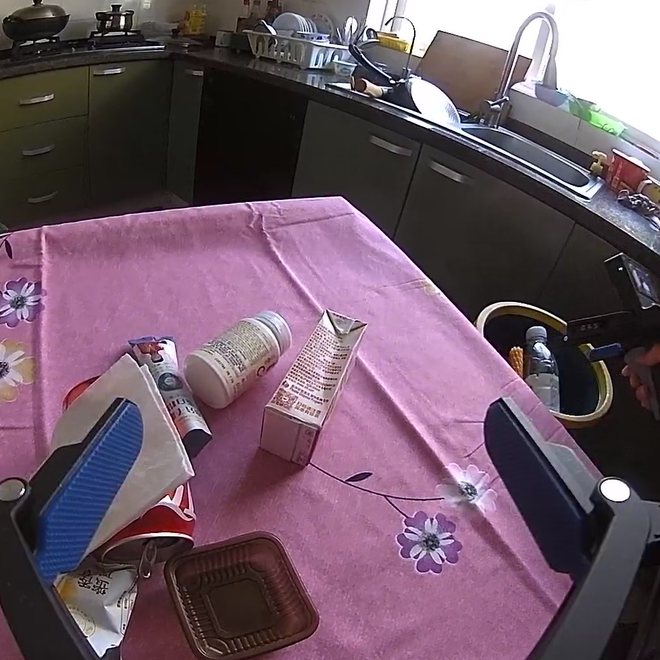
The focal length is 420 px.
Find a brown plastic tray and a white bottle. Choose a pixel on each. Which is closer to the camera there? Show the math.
Brown plastic tray: at (242, 602), depth ≈ 19.0 cm
White bottle: at (238, 356), depth ≈ 29.6 cm
Comparison: 19.0 < 29.6
Answer: brown plastic tray
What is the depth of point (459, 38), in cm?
129.5
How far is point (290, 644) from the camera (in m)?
0.155
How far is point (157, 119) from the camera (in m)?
1.728
